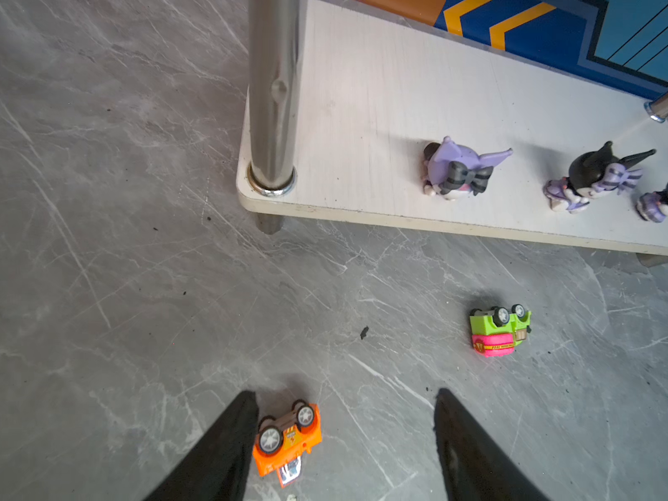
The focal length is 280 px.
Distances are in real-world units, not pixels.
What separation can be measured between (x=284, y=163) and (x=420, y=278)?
0.526ft

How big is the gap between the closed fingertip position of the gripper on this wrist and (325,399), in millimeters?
124

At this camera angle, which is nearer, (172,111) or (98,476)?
(98,476)

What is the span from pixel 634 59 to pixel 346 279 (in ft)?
2.144

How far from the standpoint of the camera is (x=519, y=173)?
0.239 m

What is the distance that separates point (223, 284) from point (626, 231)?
0.356 meters

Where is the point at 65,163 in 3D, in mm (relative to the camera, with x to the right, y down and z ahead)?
(-203, -62, 220)

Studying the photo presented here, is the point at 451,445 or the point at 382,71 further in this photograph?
the point at 382,71

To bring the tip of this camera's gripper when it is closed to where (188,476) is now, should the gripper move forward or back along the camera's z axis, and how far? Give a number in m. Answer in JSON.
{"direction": "back", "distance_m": 0.033}

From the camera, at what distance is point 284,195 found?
7.09 inches

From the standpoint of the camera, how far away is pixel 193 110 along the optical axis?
260mm

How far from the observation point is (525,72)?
0.293 meters

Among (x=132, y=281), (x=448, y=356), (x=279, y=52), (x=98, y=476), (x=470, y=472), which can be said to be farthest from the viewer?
(x=448, y=356)

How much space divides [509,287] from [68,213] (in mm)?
379

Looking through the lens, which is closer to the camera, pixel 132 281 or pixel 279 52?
pixel 279 52

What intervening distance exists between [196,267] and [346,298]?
11.8cm

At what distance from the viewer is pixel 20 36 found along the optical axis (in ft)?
0.806

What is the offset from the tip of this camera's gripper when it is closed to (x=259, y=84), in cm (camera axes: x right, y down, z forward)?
(-3.3, -11.2, 1.9)

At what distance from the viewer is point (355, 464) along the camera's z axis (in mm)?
198

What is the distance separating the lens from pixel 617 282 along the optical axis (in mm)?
314

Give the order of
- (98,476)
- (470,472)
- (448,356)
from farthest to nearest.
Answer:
(448,356)
(98,476)
(470,472)

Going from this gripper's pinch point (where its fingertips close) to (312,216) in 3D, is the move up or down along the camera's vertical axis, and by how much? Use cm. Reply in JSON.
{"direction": "up", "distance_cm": 7.1}

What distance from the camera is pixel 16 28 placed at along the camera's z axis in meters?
0.247

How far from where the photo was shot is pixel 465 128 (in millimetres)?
241

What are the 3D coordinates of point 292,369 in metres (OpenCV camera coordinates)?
(-0.030, 0.081, 0.209)

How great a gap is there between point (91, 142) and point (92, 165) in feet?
0.065

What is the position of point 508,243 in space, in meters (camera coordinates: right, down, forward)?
(0.189, -0.007, 0.295)
